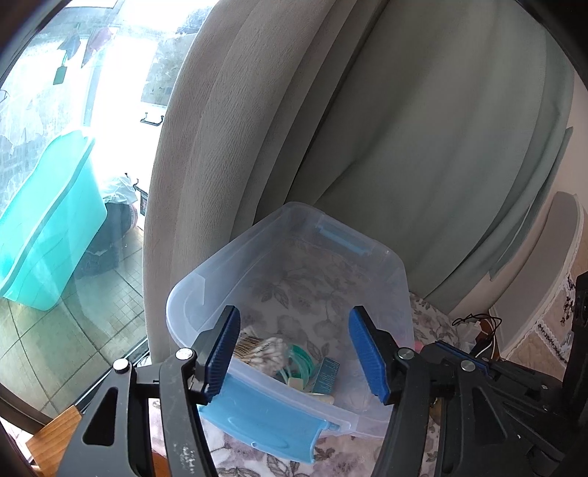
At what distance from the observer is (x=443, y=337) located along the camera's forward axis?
48.4 centimetres

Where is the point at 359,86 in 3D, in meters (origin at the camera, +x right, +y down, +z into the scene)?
(0.140, -0.349, 0.366)

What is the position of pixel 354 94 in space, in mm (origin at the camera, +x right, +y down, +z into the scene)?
(130, -333, 378)

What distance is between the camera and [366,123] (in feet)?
1.34

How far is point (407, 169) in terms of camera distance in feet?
1.36

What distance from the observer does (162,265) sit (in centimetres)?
22.3

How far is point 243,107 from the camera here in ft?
0.51

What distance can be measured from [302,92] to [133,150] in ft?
3.80

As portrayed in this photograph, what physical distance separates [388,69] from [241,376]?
1.794 feet

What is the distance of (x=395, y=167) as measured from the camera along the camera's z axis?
422 millimetres

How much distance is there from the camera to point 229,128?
163 mm

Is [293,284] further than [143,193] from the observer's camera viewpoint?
No

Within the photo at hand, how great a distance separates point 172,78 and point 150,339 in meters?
1.06

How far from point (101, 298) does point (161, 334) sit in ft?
2.54

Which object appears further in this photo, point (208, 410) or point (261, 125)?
point (261, 125)

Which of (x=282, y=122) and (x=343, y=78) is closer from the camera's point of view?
(x=282, y=122)

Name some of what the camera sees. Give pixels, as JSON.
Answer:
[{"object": "green ring", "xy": [298, 361]}]

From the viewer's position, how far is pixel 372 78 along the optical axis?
0.35m
